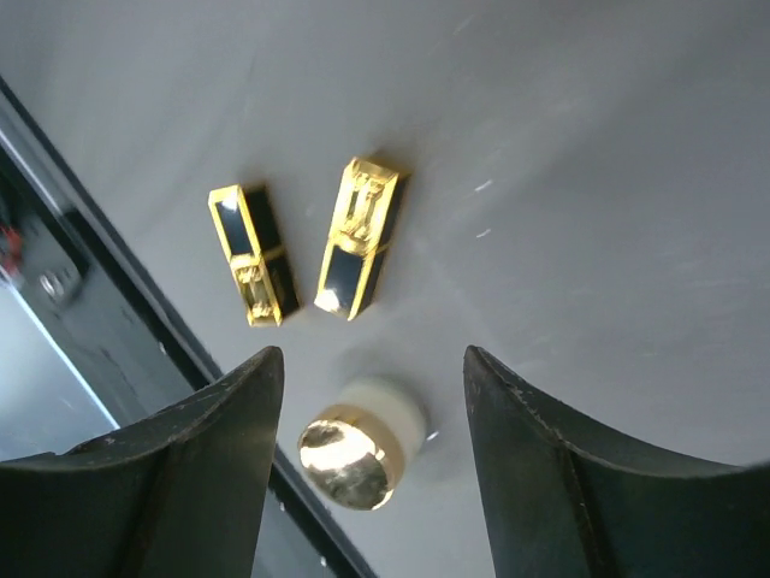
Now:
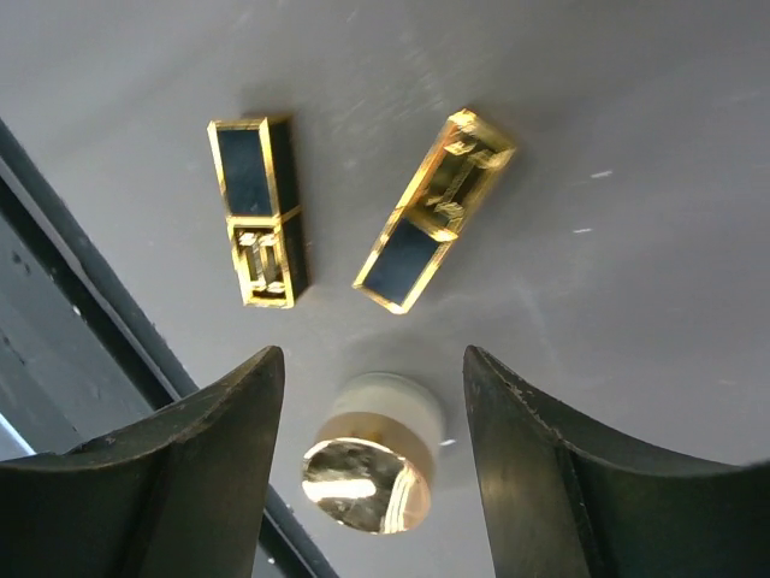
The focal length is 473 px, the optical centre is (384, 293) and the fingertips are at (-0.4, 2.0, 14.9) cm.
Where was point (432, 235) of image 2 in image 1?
[356, 254]
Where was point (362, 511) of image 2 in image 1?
[346, 490]
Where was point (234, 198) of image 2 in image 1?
[232, 247]
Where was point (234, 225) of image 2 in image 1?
[234, 268]
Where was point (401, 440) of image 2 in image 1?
[371, 425]
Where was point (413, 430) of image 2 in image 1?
[381, 418]
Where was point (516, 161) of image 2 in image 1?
[418, 188]
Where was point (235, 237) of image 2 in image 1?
[237, 277]
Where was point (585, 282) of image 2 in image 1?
[500, 277]
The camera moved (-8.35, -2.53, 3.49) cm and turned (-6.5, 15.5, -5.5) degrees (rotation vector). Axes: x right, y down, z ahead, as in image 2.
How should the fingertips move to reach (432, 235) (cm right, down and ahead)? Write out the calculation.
Match in image 1: (356, 254)
Lens distortion: small
Without the rotation = (356, 254) rotated by (6.5, -15.5, 5.5) degrees = (228, 186)
Disparity in x = 228 − 432 = -204 px
Pixels from centre = 228 − 384 = -156 px
Depth = (focal length × move right − pixels from centre × move ahead) / disparity = (473 × (-8.35) − (-156) × 3.49) / (-204) = (-3949.55 − (-544.44)) / (-204) = -3405.11 / (-204) = 16.7 cm
Right of the camera = (x − centre x) × depth / focal length = (432 − 384) × 16.7 / 473 = 1.7 cm
Down from the camera = (y − centre y) × depth / focal length = (235 − 293) × 16.7 / 473 = -2.0 cm
Offset = (right, down, depth) − fingertips = (1.7, -2.0, 16.7) − (-0.4, 2.0, 14.9) = (2.1, -4.0, 1.8) cm
Would the fingertips close on that exact spot? no
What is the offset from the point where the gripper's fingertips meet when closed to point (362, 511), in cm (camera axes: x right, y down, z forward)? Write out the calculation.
Match in image 1: (346, 490)
Lens distortion: small
Without the rotation = (346, 490) rotated by (6.5, -15.5, 5.5) degrees = (198, 429)
Disparity in x = 198 − 362 = -164 px
Pixels from centre = 198 − 384 = -186 px
Depth = (focal length × move right − pixels from centre × move ahead) / disparity = (473 × (-8.35) − (-186) × 3.49) / (-164) = (-3949.55 − (-649.14)) / (-164) = -3300.41 / (-164) = 20.1 cm
Right of the camera = (x − centre x) × depth / focal length = (362 − 384) × 20.1 / 473 = -0.9 cm
Down from the camera = (y − centre y) × depth / focal length = (511 − 293) × 20.1 / 473 = 9.3 cm
Offset = (right, down, depth) − fingertips = (-0.9, 9.3, 20.1) − (-0.4, 2.0, 14.9) = (-0.5, 7.3, 5.2) cm
Would the fingertips close on that exact spot? no
